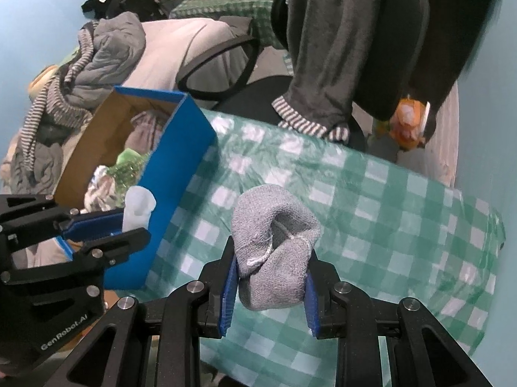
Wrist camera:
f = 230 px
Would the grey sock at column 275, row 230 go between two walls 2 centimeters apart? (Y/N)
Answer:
N
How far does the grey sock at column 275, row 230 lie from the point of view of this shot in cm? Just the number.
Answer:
10.6
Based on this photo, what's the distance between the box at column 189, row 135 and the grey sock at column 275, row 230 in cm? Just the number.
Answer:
27.5
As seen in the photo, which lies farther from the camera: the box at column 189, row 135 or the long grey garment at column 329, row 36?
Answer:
long grey garment
